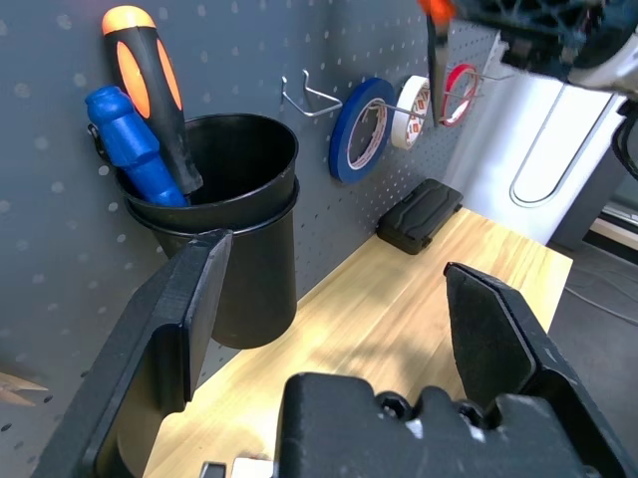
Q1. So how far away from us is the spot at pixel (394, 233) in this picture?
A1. 642 millimeters

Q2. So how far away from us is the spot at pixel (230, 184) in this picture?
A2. 237 millimeters

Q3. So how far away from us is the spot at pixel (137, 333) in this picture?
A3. 75 millimeters

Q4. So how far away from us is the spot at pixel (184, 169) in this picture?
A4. 201 millimeters

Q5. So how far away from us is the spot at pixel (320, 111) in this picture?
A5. 341 millimeters

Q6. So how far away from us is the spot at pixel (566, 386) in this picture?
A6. 76 millimeters

